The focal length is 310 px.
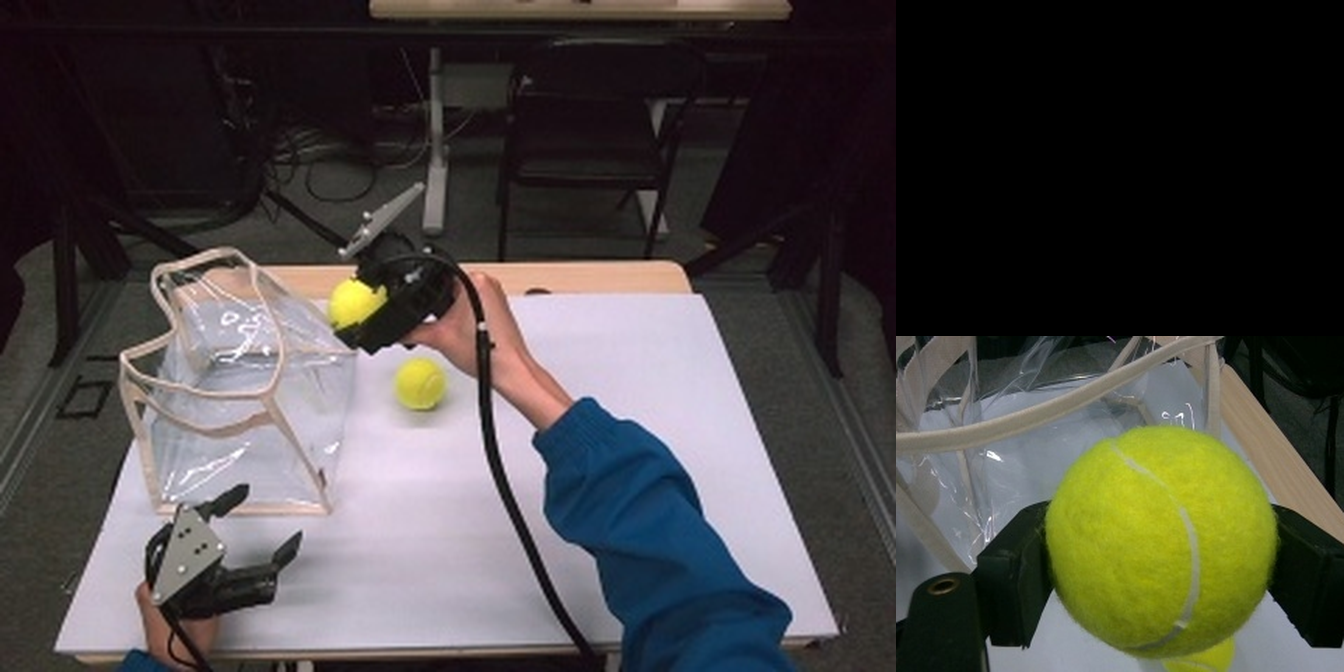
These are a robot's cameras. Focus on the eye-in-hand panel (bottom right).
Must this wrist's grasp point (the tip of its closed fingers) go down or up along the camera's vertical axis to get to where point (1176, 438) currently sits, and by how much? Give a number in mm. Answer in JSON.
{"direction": "up", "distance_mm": 24}

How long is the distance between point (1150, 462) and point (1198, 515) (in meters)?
0.017

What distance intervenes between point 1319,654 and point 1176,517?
1.094ft

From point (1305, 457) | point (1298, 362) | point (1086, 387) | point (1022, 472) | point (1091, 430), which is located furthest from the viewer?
point (1298, 362)

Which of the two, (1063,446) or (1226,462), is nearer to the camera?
(1226,462)

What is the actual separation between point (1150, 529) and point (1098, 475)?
0.020 m

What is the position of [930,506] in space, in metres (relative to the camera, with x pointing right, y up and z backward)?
(-0.102, -0.001, -0.166)

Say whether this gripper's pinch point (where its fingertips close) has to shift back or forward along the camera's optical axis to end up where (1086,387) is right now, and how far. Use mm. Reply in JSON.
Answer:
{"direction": "forward", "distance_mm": 46}

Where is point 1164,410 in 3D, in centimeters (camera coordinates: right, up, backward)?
(6.3, 13.2, -43.1)

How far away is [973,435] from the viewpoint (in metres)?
0.129

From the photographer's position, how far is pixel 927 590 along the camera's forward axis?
2.54 inches

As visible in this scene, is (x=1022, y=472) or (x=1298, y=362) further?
(x=1298, y=362)

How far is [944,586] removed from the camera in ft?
0.221

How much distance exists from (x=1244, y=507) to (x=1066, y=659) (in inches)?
10.43

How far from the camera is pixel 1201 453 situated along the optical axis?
0.254ft

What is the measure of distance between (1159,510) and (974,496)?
32.8 cm

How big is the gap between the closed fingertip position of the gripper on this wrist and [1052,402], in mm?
78

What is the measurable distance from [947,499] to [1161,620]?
342 mm

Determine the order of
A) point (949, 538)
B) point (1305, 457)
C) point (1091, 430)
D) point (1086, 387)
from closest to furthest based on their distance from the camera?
point (1086, 387) < point (949, 538) < point (1091, 430) < point (1305, 457)

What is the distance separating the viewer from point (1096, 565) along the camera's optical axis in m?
0.072

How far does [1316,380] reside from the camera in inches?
54.38

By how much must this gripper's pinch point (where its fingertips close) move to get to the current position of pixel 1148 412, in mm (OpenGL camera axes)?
(28, 135, -314)

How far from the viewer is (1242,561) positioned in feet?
0.230

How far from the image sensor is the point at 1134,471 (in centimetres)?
7.3

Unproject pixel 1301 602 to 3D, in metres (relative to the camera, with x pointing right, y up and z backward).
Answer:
(0.046, -0.025, -0.075)

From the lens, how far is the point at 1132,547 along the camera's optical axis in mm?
67

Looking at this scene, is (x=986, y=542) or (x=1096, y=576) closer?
(x=1096, y=576)
